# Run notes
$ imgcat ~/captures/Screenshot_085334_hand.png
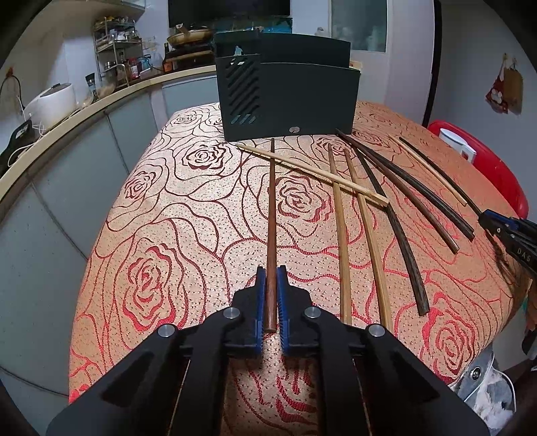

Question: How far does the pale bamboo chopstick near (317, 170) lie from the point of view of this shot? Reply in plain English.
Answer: 21.1 centimetres from the camera.

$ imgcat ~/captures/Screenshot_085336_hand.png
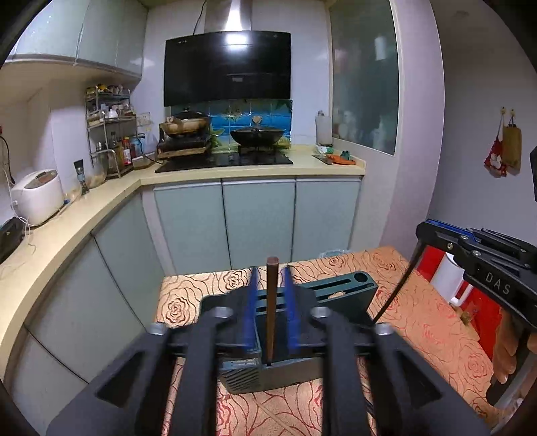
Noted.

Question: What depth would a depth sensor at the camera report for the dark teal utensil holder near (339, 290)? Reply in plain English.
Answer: 22.2 centimetres.

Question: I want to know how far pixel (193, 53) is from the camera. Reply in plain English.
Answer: I'd estimate 93.9 centimetres.

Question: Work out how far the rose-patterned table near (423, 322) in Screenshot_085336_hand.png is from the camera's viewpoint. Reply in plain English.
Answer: Maybe 31.3 centimetres.

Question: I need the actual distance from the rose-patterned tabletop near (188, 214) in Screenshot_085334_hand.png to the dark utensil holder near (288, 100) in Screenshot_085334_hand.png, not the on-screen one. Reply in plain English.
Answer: I get 20.6 centimetres.

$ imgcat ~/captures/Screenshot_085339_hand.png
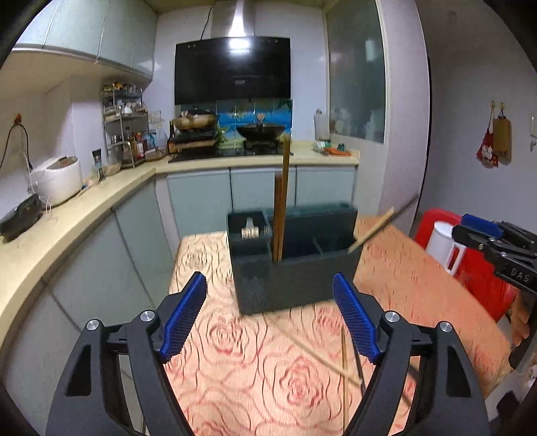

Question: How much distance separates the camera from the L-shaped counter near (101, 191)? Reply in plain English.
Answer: It's 67.6 centimetres away.

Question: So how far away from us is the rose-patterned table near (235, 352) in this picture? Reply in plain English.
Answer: Somewhere near 26.4 centimetres.

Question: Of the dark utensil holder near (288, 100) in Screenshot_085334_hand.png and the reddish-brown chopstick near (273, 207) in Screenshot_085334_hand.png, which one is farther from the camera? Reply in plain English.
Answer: I'd go with the dark utensil holder.

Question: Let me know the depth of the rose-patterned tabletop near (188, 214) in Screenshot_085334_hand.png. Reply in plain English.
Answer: Somewhere near 17.6 centimetres.

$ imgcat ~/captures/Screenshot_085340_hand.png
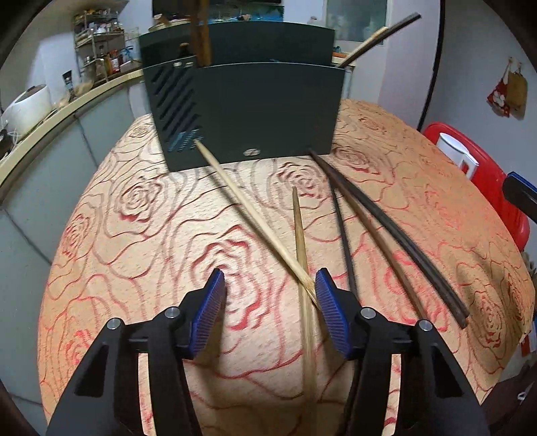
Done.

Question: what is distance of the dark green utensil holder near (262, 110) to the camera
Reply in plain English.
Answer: 18.9 centimetres.

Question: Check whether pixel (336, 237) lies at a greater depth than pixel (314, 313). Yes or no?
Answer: yes

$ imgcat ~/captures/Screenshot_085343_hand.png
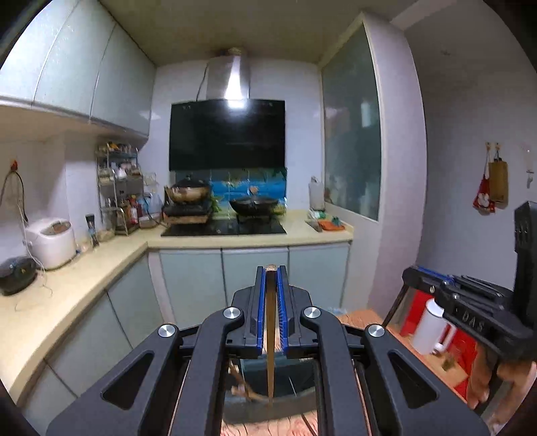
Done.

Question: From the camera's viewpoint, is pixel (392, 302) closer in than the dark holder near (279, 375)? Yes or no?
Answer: no

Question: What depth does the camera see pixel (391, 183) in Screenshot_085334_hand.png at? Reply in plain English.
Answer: Its depth is about 20.5 centimetres.

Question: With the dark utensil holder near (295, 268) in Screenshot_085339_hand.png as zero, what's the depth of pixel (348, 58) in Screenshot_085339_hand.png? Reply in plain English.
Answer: 68.3 centimetres, approximately.

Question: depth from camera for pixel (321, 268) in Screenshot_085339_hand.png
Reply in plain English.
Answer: About 30.5 centimetres.

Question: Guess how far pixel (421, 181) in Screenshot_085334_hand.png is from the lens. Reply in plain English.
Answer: That's 21.4 centimetres.

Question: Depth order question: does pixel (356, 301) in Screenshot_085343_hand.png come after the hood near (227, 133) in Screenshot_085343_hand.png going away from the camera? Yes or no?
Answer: no

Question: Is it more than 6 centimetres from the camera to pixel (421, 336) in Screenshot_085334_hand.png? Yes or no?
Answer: yes

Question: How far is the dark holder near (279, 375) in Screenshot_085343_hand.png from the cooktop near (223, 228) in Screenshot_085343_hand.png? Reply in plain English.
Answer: They're about 104.2 centimetres apart.

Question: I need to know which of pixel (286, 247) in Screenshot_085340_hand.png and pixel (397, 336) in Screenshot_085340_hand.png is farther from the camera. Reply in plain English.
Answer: Pixel (286, 247) in Screenshot_085340_hand.png is more distant.

